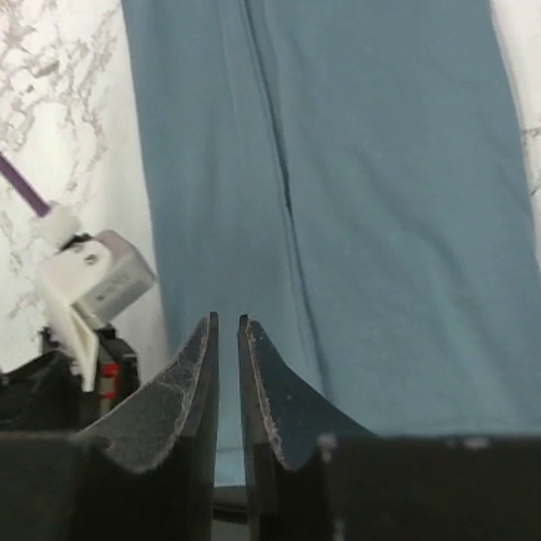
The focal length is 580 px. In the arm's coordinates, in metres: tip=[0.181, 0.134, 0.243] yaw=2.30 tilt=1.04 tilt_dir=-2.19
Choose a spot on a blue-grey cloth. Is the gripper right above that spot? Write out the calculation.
Blue-grey cloth: pixel (333, 148)
Where the gripper would land: (226, 333)
Gap right in the picture ~ -0.015 m, ignoring height (the point only appears right of the landing spot because of the viewpoint)
Gap up in the picture ~ 0.120 m
Picture right, in the arm's axes = (cos(yaw), sin(yaw)) = (cos(2.30), sin(2.30)) = (-0.666, 0.746)
Picture up, in the arm's axes = (-sin(yaw), cos(yaw)) = (-0.746, -0.666)
Move = gap right * picture right + gap up * picture up = -0.015 * (-0.666, 0.746) + 0.120 * (-0.746, -0.666) = (-0.080, -0.091) m
New position = tip + move = (0.181, 0.134) + (-0.080, -0.091) = (0.101, 0.043) m
Distance to move = sqrt((-0.080)**2 + (-0.091)**2) = 0.121 m
Lined up (within 0.02 m)? 0.121 >= 0.02, so no
